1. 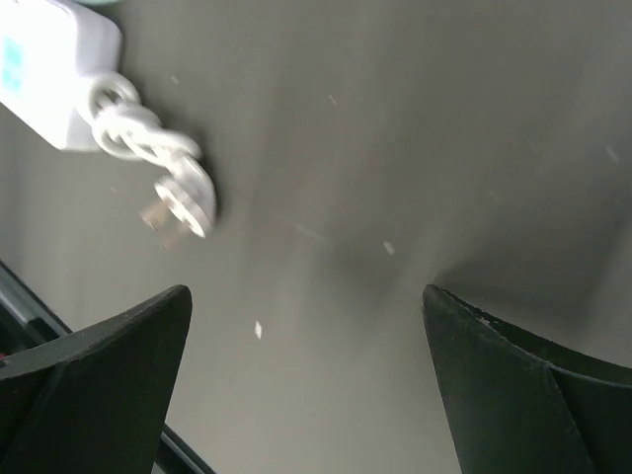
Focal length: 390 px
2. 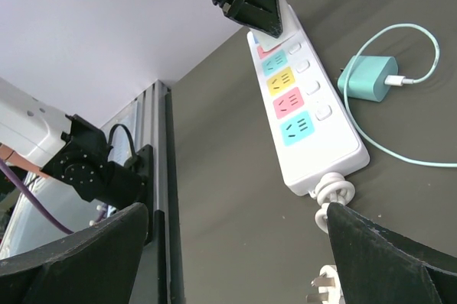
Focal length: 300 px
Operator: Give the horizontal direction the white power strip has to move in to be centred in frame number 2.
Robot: left
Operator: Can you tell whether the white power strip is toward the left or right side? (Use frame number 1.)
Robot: left
